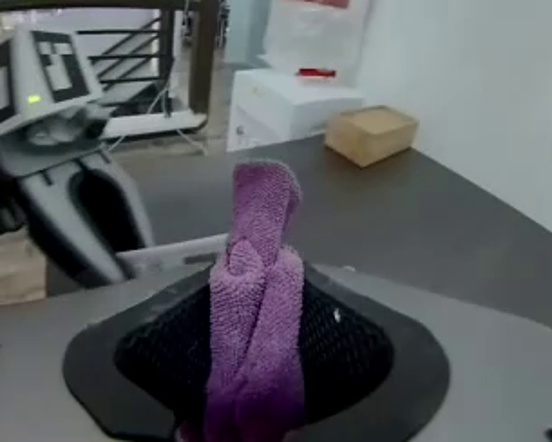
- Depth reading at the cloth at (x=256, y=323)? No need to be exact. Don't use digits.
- ten centimetres
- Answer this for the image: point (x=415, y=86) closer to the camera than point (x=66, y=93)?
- no
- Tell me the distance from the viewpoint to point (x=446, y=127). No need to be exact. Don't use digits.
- fifty-seven centimetres
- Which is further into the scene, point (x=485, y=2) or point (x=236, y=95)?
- point (x=236, y=95)
